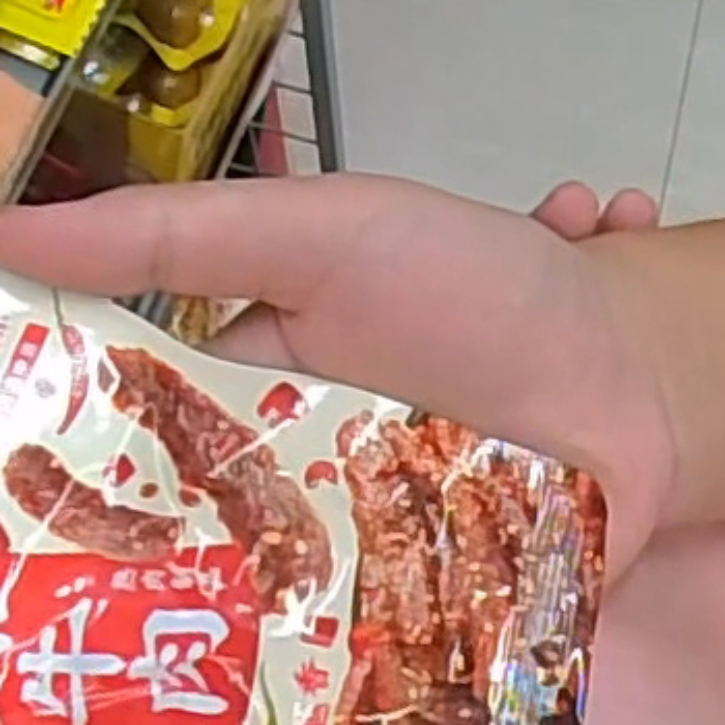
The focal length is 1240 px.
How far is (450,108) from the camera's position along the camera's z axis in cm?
122.1

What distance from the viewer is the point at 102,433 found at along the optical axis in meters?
0.225

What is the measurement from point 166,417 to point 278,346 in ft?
0.086

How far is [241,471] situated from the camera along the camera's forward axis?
231 millimetres

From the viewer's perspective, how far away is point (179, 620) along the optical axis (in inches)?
8.46

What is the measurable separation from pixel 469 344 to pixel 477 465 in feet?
0.084

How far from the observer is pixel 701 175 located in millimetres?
1224

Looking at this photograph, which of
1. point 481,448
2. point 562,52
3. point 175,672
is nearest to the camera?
point 175,672

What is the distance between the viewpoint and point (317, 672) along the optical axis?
220 mm

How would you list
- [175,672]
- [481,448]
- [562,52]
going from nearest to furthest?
[175,672]
[481,448]
[562,52]

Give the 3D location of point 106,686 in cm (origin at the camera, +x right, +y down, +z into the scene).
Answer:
(-4.2, 5.3, 21.3)

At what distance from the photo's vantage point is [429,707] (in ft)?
0.746

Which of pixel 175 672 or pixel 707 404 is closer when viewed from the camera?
pixel 175 672

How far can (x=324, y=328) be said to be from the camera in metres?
0.234

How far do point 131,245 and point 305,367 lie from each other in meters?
0.041

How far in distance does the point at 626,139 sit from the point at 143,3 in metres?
0.779

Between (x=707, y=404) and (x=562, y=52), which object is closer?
(x=707, y=404)

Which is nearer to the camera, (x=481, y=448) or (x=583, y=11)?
(x=481, y=448)

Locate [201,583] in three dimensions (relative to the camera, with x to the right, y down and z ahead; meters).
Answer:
(-0.027, 0.037, 0.217)

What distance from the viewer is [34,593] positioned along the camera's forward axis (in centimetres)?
21.5

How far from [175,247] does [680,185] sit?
106.0cm

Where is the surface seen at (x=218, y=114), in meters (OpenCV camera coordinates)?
(-0.067, -0.116, 0.575)
